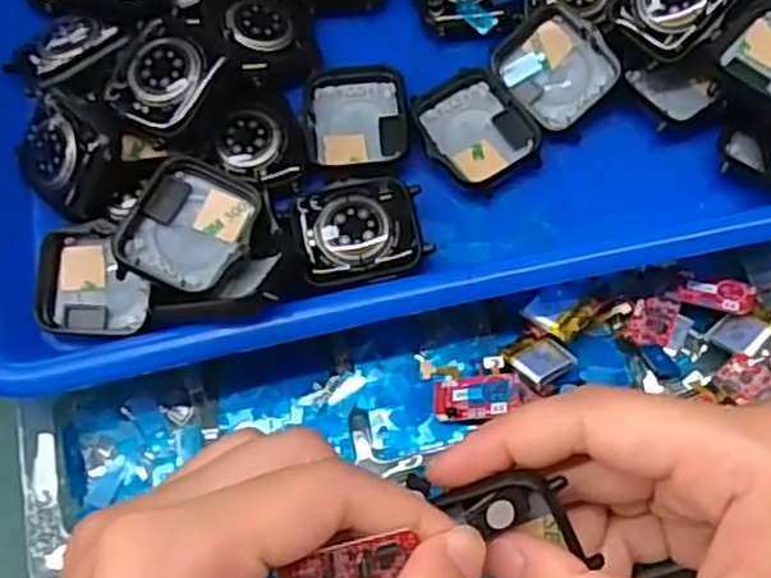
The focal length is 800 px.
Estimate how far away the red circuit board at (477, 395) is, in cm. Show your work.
Endpoints: (433, 408), (533, 393)
Actual size ≈ 3.3 cm
Size in pixels = sqrt((533 - 433)^2 + (408 - 393)^2) = 101 px
Depth = focal length * actual size / size in pixels = 800 * 3.3 / 101 = 26.1 cm
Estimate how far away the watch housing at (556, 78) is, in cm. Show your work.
Endpoints: (518, 105), (596, 27)
Actual size ≈ 4.1 cm
Size in pixels = sqrt((596 - 518)^2 + (105 - 27)^2) = 110 px
Depth = focal length * actual size / size in pixels = 800 * 4.1 / 110 = 29.8 cm
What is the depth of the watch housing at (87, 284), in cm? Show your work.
Endpoints: (37, 288), (151, 287)
Actual size ≈ 3.7 cm
Size in pixels = sqrt((151 - 37)^2 + (288 - 287)^2) = 114 px
Depth = focal length * actual size / size in pixels = 800 * 3.7 / 114 = 26.0 cm
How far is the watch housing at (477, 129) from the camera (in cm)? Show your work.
Endpoints: (444, 83), (507, 177)
Actual size ≈ 4.1 cm
Size in pixels = sqrt((507 - 444)^2 + (177 - 83)^2) = 113 px
Depth = focal length * actual size / size in pixels = 800 * 4.1 / 113 = 29.0 cm
